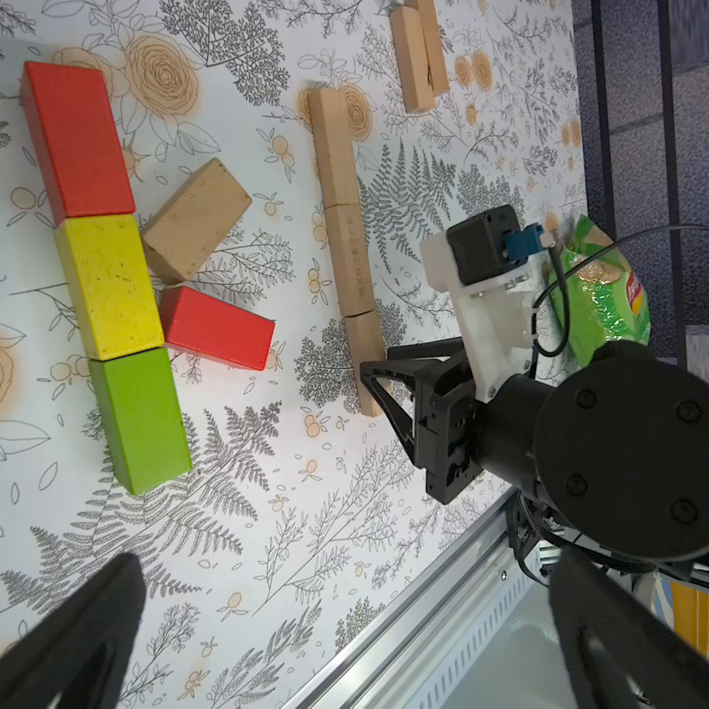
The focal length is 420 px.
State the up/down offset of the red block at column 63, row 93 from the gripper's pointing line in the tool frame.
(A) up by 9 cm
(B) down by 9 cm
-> (A)
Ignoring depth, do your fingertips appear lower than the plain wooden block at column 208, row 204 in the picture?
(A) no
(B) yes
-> (B)
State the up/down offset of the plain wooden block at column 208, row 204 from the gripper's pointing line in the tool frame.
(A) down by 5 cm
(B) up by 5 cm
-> (B)
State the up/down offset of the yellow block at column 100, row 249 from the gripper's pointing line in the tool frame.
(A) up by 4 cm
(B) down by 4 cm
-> (A)
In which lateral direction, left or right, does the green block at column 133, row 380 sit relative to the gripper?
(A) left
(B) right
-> (A)
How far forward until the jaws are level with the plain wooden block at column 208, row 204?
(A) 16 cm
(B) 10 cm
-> (A)
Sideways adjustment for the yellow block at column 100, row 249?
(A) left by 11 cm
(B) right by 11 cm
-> (A)
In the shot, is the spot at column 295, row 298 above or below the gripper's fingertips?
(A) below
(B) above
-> (B)
